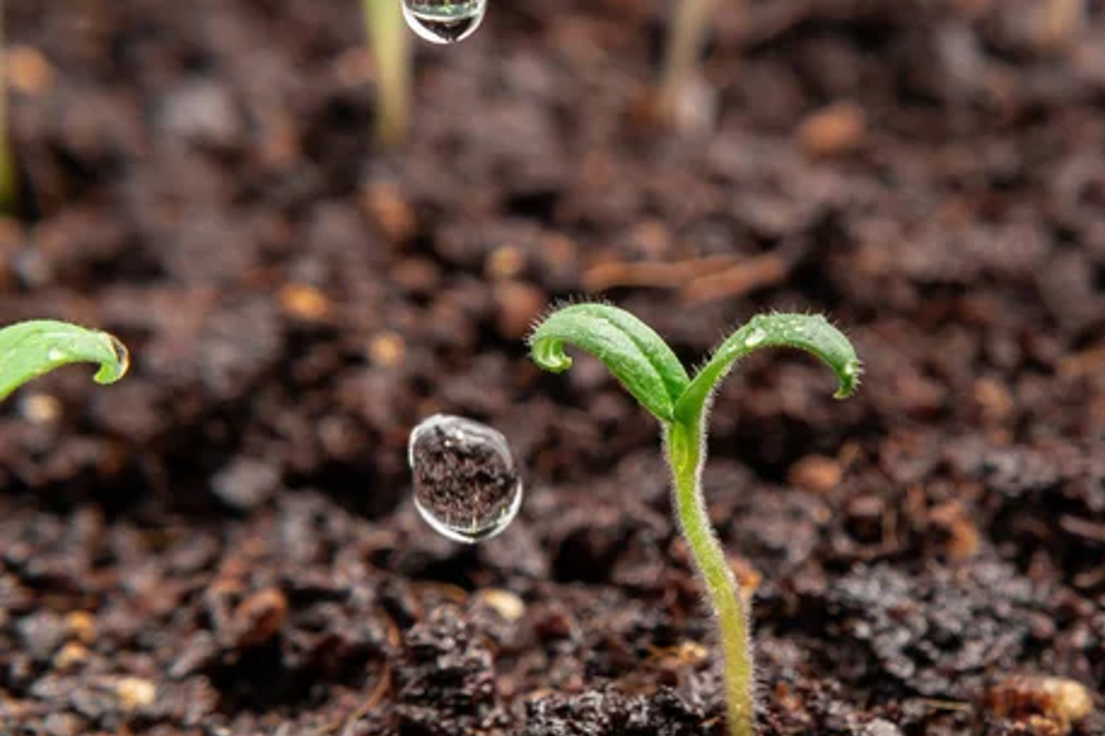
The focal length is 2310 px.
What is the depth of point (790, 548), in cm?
20.0
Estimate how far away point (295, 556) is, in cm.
20.7
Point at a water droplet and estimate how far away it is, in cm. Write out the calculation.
Location: (464, 479)
Edges: (430, 418), (495, 534)
Size in the image = √((495 - 430)² + (534 - 418)²) = 133 px
Physical size ≈ 1.0 cm
Distance from the camera = focal length · physical size / size in the image = 2310 · 1.0 / 133 = 17.4 cm
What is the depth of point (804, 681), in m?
0.185
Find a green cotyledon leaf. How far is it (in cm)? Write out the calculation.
Location: (775, 336)
Edges: (679, 396), (848, 339)
Size in the image = √((848 - 679)² + (396 - 339)²) = 178 px
Physical size ≈ 1.2 cm
Distance from the camera = focal length · physical size / size in the image = 2310 · 1.2 / 178 = 15.6 cm
